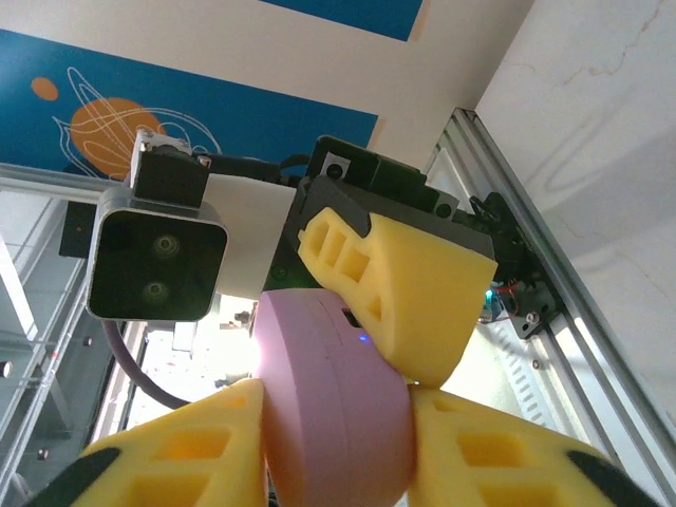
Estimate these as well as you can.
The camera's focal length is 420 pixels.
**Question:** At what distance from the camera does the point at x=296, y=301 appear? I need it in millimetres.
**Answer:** I'd say 93 mm.

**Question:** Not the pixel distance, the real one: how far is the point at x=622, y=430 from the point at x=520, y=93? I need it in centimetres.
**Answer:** Just about 41 cm.

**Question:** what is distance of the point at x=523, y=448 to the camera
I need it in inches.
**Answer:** The camera is 3 in from the point at x=523, y=448.

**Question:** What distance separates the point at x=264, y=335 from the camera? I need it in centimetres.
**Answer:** I'd say 9 cm.

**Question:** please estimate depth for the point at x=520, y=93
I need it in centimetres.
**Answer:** Close to 55 cm.

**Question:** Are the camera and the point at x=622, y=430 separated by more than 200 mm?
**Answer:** yep

